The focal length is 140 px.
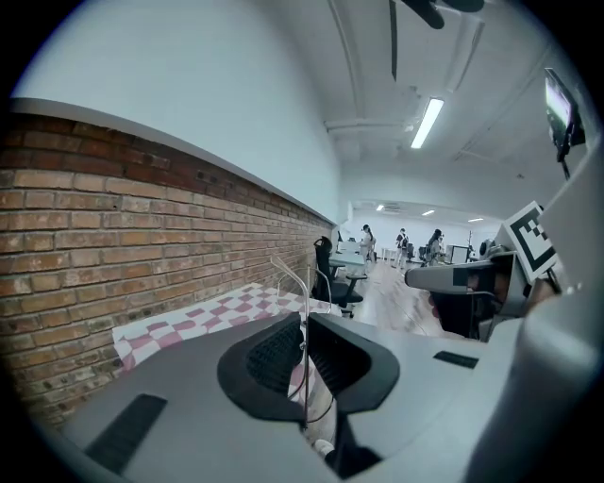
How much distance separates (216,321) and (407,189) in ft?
12.559

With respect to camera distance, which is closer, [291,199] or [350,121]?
[291,199]

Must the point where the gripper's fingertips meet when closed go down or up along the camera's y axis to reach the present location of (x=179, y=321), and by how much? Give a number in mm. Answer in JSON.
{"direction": "down", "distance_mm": 259}

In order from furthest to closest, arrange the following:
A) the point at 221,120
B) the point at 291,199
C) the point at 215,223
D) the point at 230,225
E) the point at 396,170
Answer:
the point at 396,170, the point at 291,199, the point at 230,225, the point at 215,223, the point at 221,120

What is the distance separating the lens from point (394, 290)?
2937mm

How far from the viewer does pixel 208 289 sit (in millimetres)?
647

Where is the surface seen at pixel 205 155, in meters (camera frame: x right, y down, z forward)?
(-0.398, -0.364, 0.461)

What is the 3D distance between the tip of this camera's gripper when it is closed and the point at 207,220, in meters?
0.716

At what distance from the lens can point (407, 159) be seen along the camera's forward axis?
8.586 ft

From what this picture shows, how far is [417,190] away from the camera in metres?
2.603

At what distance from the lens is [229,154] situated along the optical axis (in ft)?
1.752

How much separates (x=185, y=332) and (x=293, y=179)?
1173 mm

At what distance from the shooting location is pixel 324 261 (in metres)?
1.546

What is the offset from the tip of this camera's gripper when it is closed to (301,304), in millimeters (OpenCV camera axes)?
(-15, 277, 636)

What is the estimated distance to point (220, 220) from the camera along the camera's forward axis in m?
0.690

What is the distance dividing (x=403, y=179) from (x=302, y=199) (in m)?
2.887

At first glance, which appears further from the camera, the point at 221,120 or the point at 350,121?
the point at 350,121

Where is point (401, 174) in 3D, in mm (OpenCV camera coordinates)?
(2268, -1614, 2708)

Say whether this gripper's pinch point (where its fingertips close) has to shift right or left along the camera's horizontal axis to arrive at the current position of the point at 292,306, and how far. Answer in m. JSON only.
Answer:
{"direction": "left", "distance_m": 0.064}

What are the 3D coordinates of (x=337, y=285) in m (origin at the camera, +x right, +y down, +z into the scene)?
(0.468, 0.560, 1.862)

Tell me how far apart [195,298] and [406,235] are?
6235 mm

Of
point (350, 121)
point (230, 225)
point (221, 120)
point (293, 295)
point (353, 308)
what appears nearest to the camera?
point (221, 120)

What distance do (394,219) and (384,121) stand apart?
4352mm

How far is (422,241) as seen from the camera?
457.7 cm

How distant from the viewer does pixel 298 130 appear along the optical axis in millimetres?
1070

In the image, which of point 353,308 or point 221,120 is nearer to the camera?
point 221,120

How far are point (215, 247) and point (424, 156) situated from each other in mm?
4301
